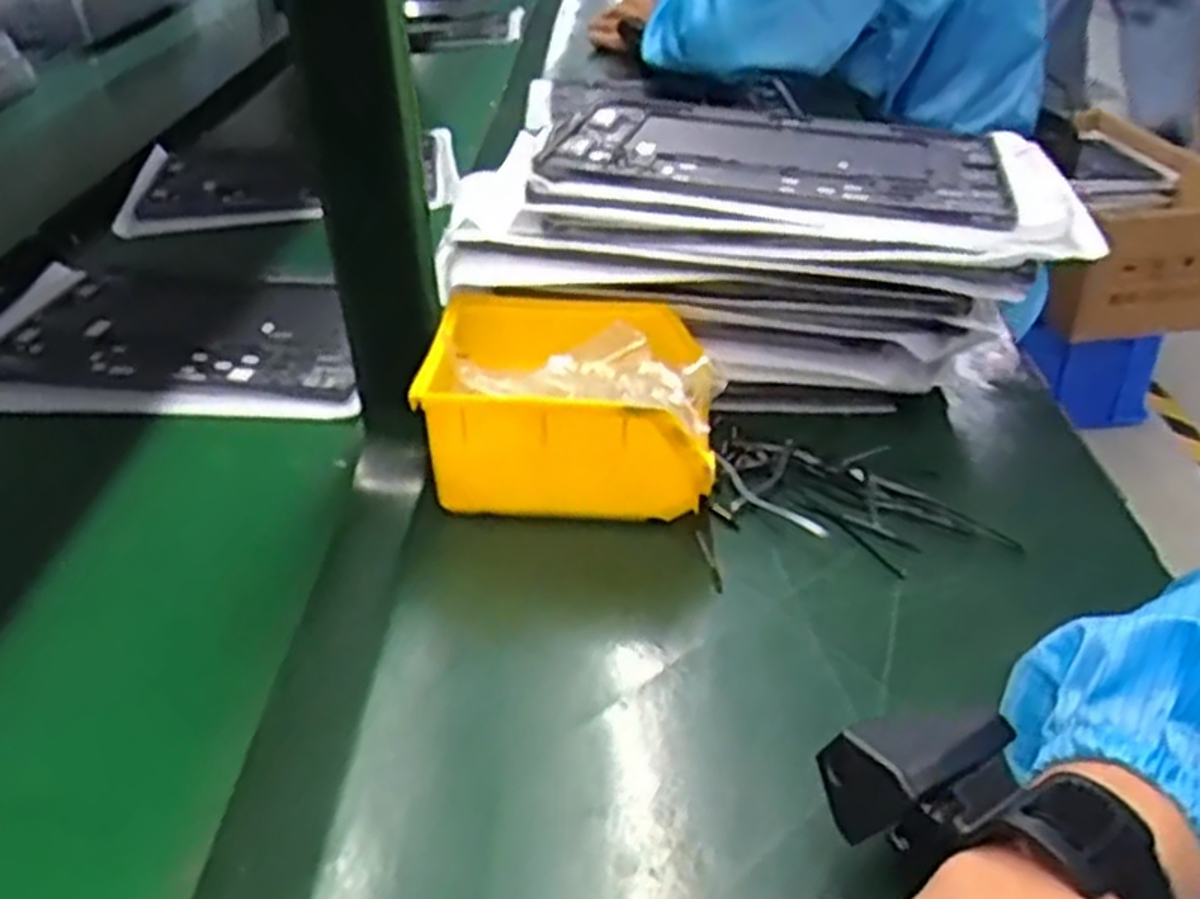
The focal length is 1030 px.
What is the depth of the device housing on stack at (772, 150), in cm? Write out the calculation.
Endpoints: (550, 135), (1010, 189)
True size ≈ 28.5 cm
Size in the image = √((1010 - 550)² + (189 - 135)²) = 463 px
Depth = focal length · true size / size in the image = 1030 · 28.5 / 463 = 63.4 cm
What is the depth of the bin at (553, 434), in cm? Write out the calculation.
Endpoints: (426, 432), (707, 434)
True size ≈ 14.2 cm
Size in the image = √((707 - 426)² + (434 - 432)²) = 281 px
Depth = focal length · true size / size in the image = 1030 · 14.2 / 281 = 52.0 cm
